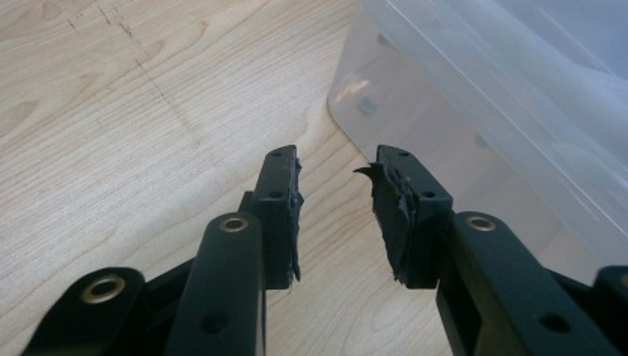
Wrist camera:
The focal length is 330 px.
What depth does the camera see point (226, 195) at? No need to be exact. 19 centimetres
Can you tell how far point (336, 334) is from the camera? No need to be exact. 18 centimetres
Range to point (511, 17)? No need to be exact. 28 centimetres
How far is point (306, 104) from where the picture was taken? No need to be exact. 22 centimetres
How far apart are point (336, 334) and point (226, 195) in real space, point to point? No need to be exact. 10 centimetres
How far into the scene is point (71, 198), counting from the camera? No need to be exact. 18 centimetres
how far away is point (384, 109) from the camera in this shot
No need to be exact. 17 centimetres
